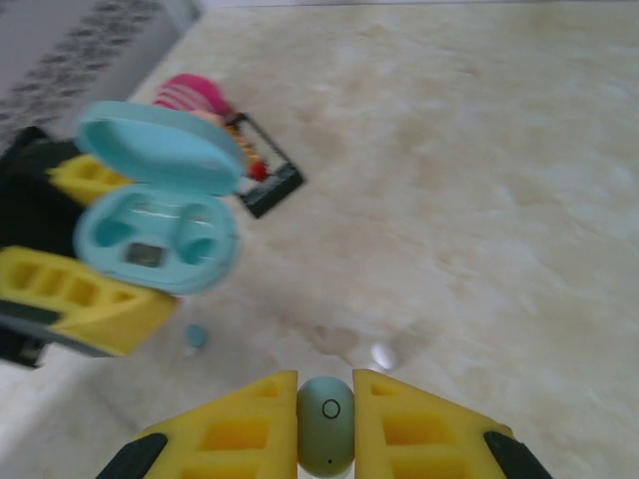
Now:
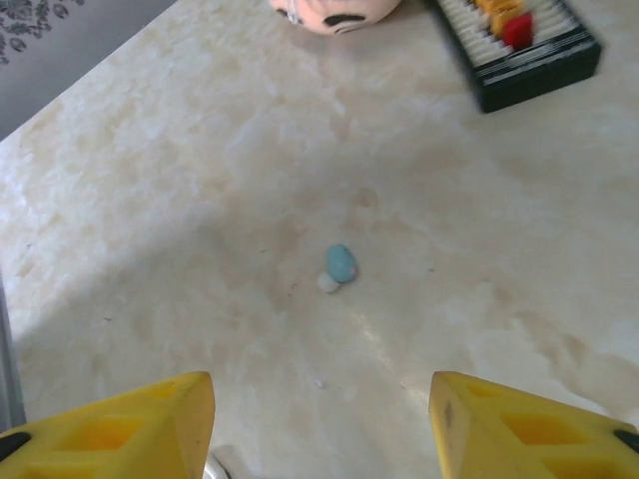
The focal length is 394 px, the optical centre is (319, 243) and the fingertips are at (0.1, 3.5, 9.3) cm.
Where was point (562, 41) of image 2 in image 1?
[282, 171]
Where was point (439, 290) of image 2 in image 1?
[252, 329]
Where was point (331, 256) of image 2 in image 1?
[188, 333]
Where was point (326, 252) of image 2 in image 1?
[186, 332]
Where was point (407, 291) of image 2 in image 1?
[236, 337]
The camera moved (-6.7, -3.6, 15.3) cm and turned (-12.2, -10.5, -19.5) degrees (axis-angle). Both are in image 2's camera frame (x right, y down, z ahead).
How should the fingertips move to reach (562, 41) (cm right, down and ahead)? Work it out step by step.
Same point in image 1: (282, 171)
Lens distortion: small
Without the rotation = (282, 171) rotated by (12.2, 10.5, 19.5) degrees = (396, 84)
Parallax in x = 396 - 562 = -166 px
Pixels from centre = 396 - 319 = 77 px
Depth = (focal length * move right - pixels from centre * move ahead) / parallax = (394 * (-6.7) - 77 * 15.3) / (-166) = (-2639.8 - 1178.1) / (-166) = -3817.9 / (-166) = 23.0 cm
Right of the camera ≈ 14.4 cm
Down from the camera ≈ -12.0 cm
Offset = (right, down, depth) - fingertips = (14.4, -12.0, 23.0) - (0.1, 3.5, 9.3) = (14.3, -15.5, 13.7) cm
Between the fingers? no
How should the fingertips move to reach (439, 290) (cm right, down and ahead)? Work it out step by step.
Same point in image 1: (252, 329)
Lens distortion: small
Without the rotation = (252, 329) rotated by (12.2, 10.5, 19.5) degrees = (314, 230)
Parallax in x = 314 - 439 = -125 px
Pixels from centre = 314 - 319 = -5 px
Depth = (focal length * move right - pixels from centre * move ahead) / parallax = (394 * (-6.7) - (-5) * 15.3) / (-125) = (-2639.8 - (-76.5)) / (-125) = -2563.3 / (-125) = 20.5 cm
Right of the camera = (x - centre x) * depth / focal length = (439 - 319) * 20.5 / 394 = 6.2 cm
Down from the camera = (y - centre y) * depth / focal length = (290 - 243) * 20.5 / 394 = 2.4 cm
Offset = (right, down, depth) - fingertips = (6.2, 2.4, 20.5) - (0.1, 3.5, 9.3) = (6.1, -1.1, 11.2) cm
Between the fingers? no
